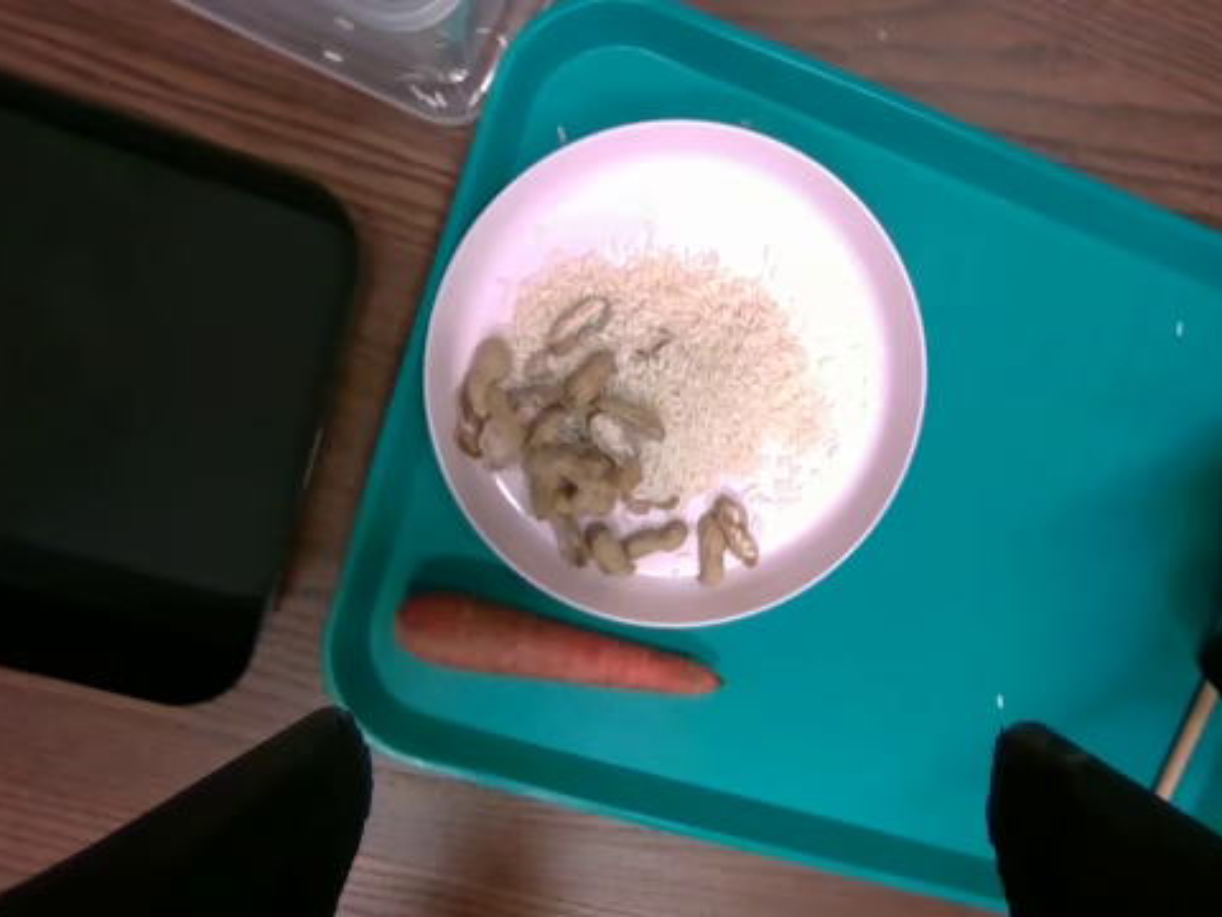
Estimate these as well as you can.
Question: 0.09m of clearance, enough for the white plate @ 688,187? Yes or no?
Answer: no

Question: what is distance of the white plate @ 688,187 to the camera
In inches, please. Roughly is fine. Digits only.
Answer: 12

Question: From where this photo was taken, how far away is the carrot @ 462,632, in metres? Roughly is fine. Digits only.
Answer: 0.30

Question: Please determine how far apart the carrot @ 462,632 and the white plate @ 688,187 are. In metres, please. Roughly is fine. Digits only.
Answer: 0.19

